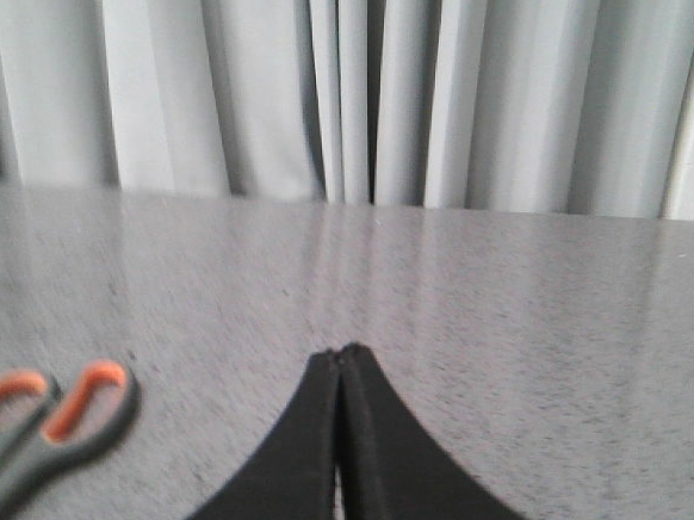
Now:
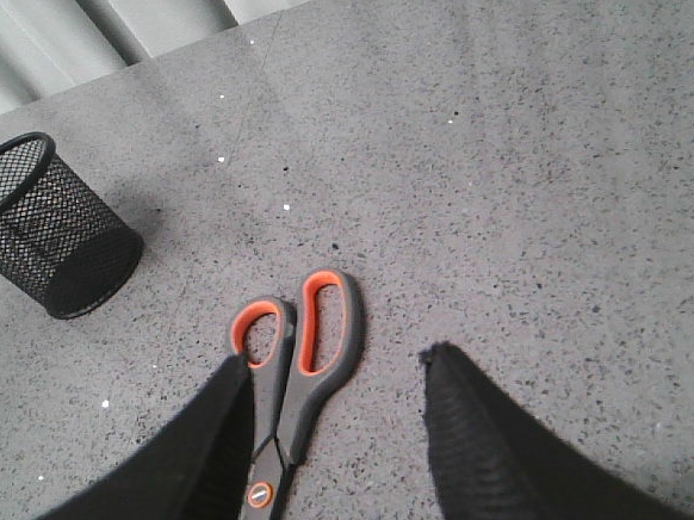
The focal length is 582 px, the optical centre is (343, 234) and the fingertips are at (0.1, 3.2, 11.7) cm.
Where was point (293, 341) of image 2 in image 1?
[47, 412]
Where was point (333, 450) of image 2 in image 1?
out of view
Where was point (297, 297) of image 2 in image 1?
[71, 379]
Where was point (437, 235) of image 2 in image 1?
[234, 369]
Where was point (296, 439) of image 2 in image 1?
[4, 498]
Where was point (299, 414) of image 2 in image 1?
[20, 475]
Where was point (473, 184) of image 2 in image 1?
[282, 342]
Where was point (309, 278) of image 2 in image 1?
[91, 364]
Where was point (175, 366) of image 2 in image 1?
out of view
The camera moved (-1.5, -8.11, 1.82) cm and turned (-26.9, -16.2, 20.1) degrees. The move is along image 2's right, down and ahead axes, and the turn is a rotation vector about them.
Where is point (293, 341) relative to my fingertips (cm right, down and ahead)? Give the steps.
Same point in image 1: (47, 412)
Lens distortion: small
Without the rotation = (47, 412) rotated by (26.9, 16.2, -20.1) degrees = (264, 185)
Shift in y = 185 - 341 = -156 px
Pixels from centre = 185 - 234 = -49 px
Depth = (focal length * move down - pixels from centre * move ahead) / shift = (582 * (-8.11) - (-49) * 1.82) / (-156) = (-4720.02 - (-89.18)) / (-156) = -4630.84 / (-156) = 29.7 cm
Right of the camera = (x - centre x) * depth / focal length = (293 - 343) * 29.7 / 582 = -2.6 cm
Down from the camera = (y - centre y) * depth / focal length = (341 - 234) * 29.7 / 582 = 5.5 cm
Offset = (right, down, depth) - fingertips = (-2.6, 5.5, 29.7) - (0.1, 3.2, 11.7) = (-2.7, 2.3, 18.0) cm
Between the fingers? no
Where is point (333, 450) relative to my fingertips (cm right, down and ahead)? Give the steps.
Same point in image 1: out of view, so can't triangulate
Depth: about 25.6 cm
Right of the camera = (x - centre x) * depth / focal length = (333 - 343) * 25.6 / 582 = -0.4 cm
Down from the camera = (y - centre y) * depth / focal length = (450 - 234) * 25.6 / 582 = 9.5 cm
Offset = (right, down, depth) - fingertips = (-0.4, 9.5, 25.6) - (0.1, 3.2, 11.7) = (-0.5, 6.3, 13.9) cm
Between the fingers? no
